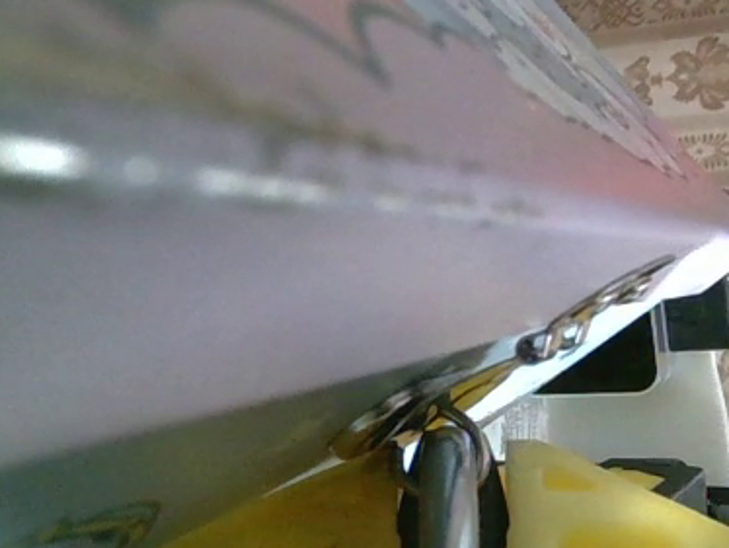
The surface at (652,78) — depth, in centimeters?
Approximately 67.5 centimeters.
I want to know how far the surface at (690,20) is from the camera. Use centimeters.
Approximately 65.9 centimeters.
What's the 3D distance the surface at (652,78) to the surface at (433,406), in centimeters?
Approximately 66.5 centimeters.
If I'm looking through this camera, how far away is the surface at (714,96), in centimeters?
Approximately 65.1 centimeters.
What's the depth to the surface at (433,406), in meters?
Approximately 0.095 meters.
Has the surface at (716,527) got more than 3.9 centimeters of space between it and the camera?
Yes.
